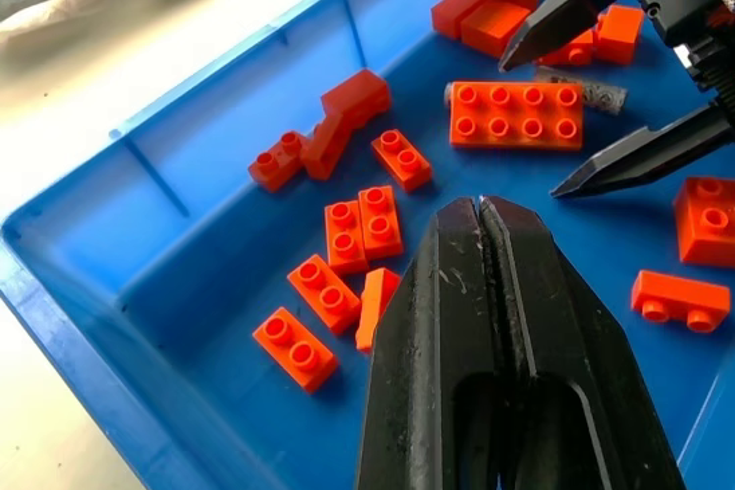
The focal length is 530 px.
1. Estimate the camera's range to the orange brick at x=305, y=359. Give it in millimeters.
180 mm
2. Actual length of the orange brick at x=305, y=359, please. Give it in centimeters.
2.9 cm
